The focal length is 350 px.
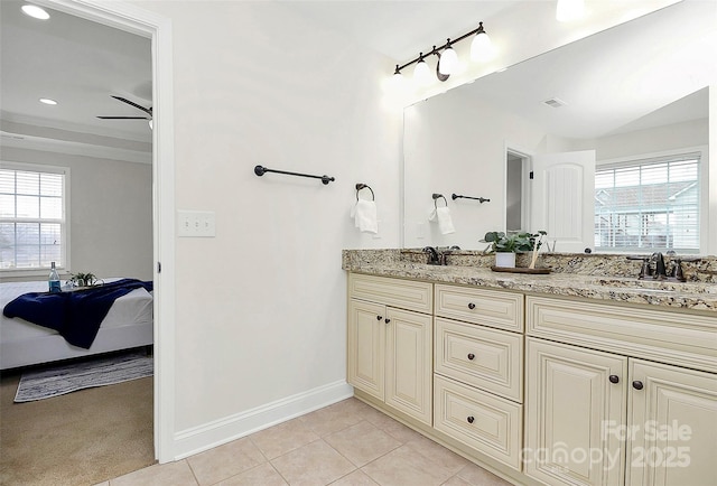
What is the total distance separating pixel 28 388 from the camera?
2453mm

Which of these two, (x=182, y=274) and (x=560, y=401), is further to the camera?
(x=182, y=274)

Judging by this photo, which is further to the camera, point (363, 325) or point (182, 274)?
point (363, 325)

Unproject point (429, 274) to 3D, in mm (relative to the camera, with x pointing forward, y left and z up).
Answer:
(1739, -354, -159)

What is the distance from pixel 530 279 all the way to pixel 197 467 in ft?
5.58

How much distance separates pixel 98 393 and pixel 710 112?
3682 mm

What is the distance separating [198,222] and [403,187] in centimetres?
145

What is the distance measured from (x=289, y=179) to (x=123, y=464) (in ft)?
5.26

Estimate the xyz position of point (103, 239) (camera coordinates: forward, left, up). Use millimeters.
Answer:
(4984, 3634, 56)

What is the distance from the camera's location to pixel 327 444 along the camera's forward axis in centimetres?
178

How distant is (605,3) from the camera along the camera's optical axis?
5.39 ft

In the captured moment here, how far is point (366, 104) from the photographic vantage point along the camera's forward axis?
7.83ft

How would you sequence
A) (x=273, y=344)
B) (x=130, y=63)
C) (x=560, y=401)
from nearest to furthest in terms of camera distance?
(x=560, y=401) < (x=273, y=344) < (x=130, y=63)

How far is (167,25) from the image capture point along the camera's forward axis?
161 centimetres

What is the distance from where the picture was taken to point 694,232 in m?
1.44

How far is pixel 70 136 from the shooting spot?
4.34m

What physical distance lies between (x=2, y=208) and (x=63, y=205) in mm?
595

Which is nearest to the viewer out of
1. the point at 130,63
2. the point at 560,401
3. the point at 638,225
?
the point at 560,401

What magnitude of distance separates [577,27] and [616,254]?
114cm

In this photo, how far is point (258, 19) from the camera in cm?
189

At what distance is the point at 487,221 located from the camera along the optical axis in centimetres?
214

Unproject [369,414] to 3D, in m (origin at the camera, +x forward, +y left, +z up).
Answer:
(2.09, -0.06, -1.03)

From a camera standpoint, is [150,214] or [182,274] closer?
[182,274]
